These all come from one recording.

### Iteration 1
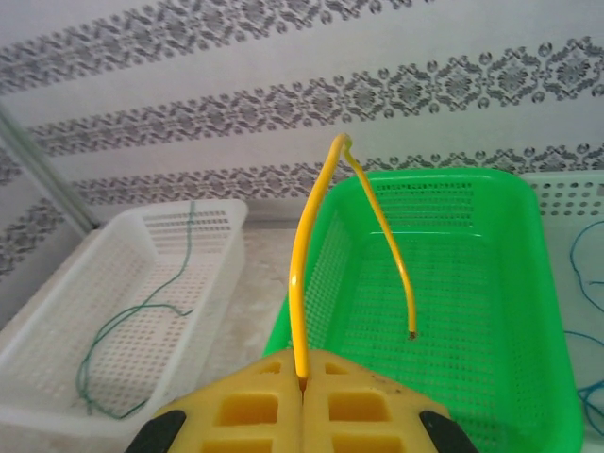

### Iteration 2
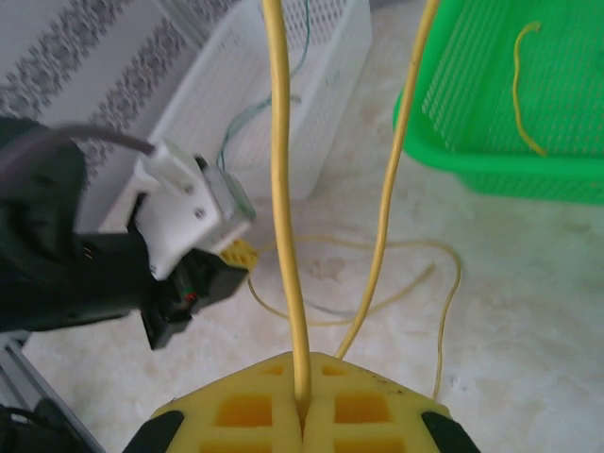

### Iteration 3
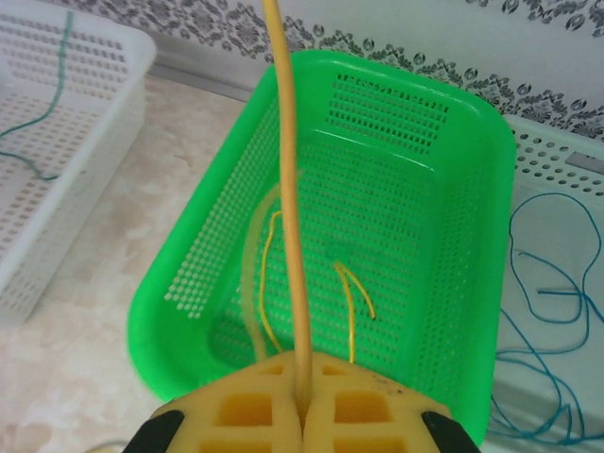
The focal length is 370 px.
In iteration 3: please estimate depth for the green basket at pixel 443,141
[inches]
The image puts the green basket at pixel 443,141 at a depth of 16.8in.

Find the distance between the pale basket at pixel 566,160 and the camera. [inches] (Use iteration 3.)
Measured from the camera, the pale basket at pixel 566,160 is 16.4in away.

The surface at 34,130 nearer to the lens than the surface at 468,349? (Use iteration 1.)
no

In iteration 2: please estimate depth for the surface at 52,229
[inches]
In camera coordinates, the surface at 52,229 has a depth of 6.7in.

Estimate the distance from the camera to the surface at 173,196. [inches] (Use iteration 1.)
Seen from the camera, the surface at 173,196 lies at a depth of 29.6in.

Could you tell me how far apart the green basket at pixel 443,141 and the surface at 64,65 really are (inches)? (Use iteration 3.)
Between the green basket at pixel 443,141 and the surface at 64,65, the distance is 17.9in.

